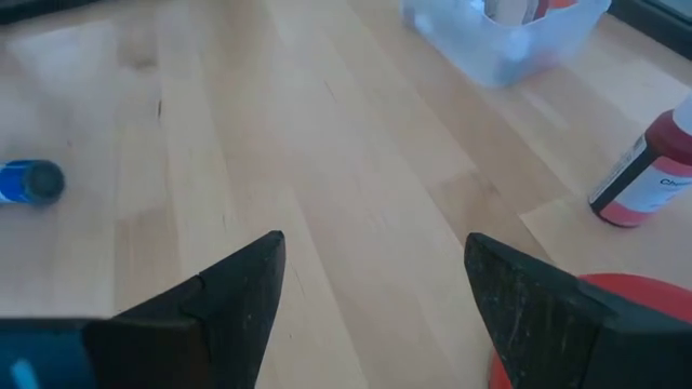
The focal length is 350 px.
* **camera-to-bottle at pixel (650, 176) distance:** 19.8 centimeters
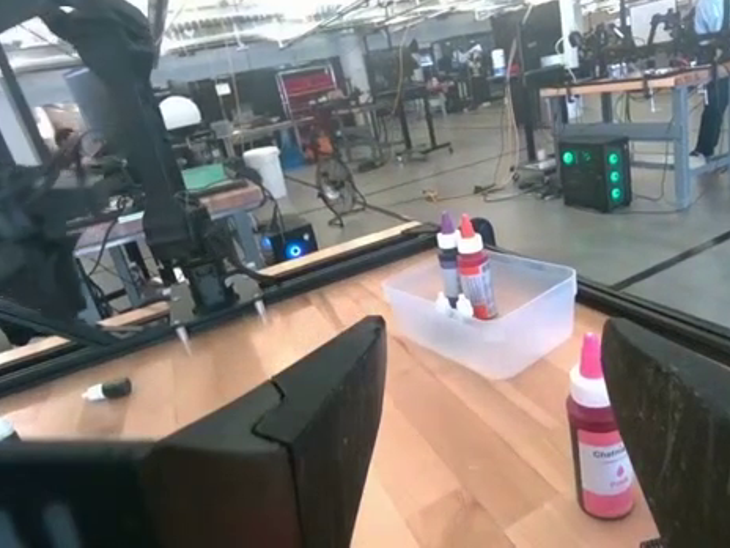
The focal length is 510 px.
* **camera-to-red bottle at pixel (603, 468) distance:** 29.7 centimeters
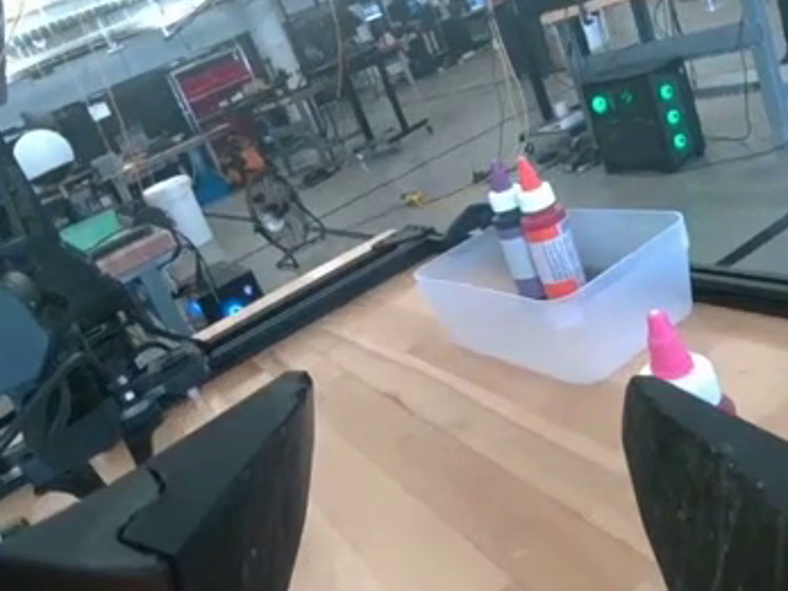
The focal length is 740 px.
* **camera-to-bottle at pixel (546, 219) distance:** 49.7 centimeters
